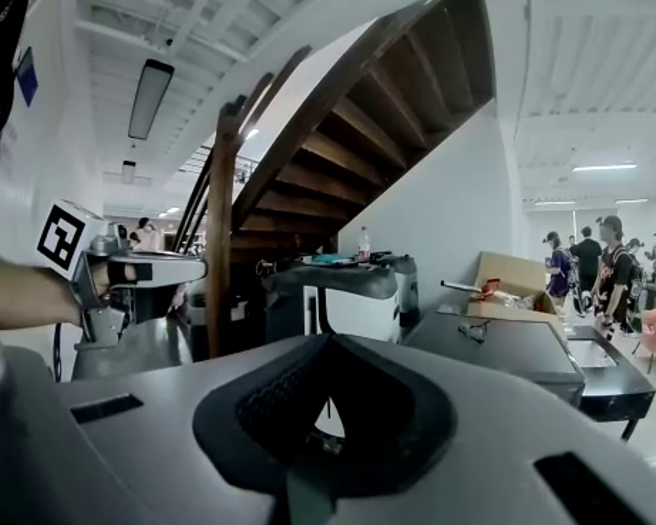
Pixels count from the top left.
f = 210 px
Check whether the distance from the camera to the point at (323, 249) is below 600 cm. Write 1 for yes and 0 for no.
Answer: 1
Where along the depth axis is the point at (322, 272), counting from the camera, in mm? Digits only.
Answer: 1050
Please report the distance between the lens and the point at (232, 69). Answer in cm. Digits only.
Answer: 114.4
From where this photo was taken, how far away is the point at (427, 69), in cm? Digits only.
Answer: 92.1
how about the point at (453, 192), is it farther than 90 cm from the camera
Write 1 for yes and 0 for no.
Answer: 1
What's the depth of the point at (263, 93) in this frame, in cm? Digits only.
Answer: 118.9
